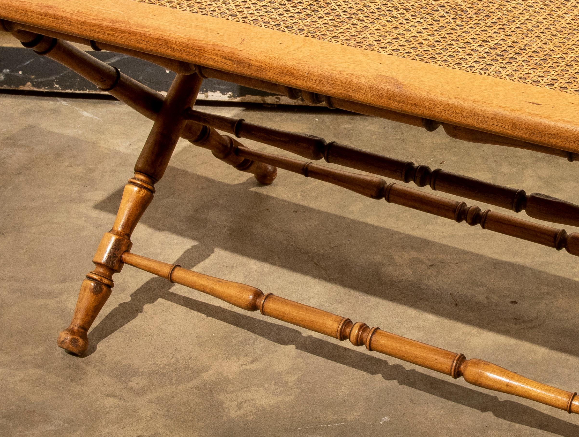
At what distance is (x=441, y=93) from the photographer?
4.29 ft

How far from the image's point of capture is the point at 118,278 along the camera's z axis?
2332mm

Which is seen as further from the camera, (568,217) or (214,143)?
(214,143)

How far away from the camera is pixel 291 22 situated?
1523 millimetres

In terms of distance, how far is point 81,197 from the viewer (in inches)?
104

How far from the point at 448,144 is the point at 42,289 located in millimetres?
1201

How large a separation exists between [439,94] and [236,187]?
1427 millimetres

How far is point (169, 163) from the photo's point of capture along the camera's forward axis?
2.72 metres

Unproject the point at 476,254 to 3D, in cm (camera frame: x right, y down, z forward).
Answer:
(44, 9, 240)

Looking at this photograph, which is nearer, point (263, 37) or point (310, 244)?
point (263, 37)

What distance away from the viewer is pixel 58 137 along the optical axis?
2.92 m

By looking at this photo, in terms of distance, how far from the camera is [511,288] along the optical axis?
2276 mm

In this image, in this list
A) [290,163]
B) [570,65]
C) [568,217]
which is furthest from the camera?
[290,163]

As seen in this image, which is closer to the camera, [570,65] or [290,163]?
[570,65]

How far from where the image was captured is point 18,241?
8.09 ft

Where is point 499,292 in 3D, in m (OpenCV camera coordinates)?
(0.47, 0.17, 2.27)

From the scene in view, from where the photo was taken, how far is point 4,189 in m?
2.67

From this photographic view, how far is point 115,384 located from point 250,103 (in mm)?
1304

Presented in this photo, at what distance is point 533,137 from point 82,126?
6.40ft

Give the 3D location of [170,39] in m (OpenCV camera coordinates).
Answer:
(-0.16, -0.25, 1.47)

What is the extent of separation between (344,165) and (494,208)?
703 millimetres

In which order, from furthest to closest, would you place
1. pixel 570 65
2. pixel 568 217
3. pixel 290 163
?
pixel 290 163
pixel 568 217
pixel 570 65

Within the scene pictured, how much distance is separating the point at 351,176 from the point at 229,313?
0.39 m
